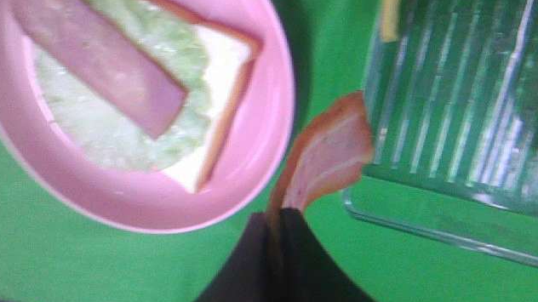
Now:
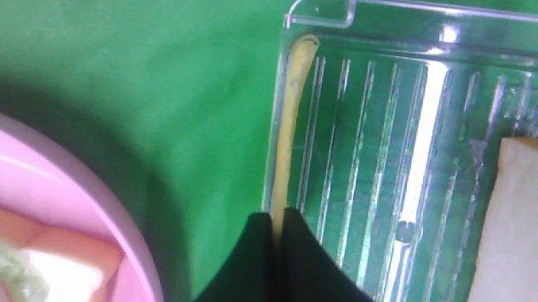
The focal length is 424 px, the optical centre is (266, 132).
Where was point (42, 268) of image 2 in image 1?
[206, 39]
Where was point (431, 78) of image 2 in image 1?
out of view
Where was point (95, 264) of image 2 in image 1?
[243, 44]
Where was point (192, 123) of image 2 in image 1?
out of view
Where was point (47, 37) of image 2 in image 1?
out of view
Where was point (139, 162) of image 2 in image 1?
out of view
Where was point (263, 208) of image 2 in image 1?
[376, 17]
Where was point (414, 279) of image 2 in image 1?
[502, 89]
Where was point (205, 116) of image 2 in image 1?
out of view
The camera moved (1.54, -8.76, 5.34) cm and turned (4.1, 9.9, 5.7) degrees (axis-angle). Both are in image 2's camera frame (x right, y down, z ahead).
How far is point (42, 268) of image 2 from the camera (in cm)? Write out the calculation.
Same point in image 1: (206, 39)
Lens distortion: small
Corrected for the turn = (206, 39) rotated by (-4.1, -9.9, -5.7) degrees = (122, 77)
Disparity in y = 77 - 268 = -191 px
Pixels from centre = 77 - 132 = -55 px
Depth = (focal length * move down - pixels from centre * move ahead) / disparity = (424 * (-8.76) - (-55) * 5.34) / (-191) = (-3714.24 - (-293.7)) / (-191) = -3420.54 / (-191) = 17.9 cm
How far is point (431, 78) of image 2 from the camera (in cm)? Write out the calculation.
Same point in image 1: out of view, so can't triangulate
Depth ~ 18.6 cm
